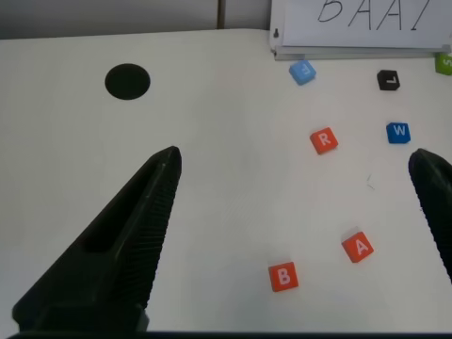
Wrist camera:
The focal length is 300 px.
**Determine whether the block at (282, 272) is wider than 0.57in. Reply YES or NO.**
YES

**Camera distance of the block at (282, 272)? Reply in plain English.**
The range from the camera to the block at (282, 272) is 36.5cm.

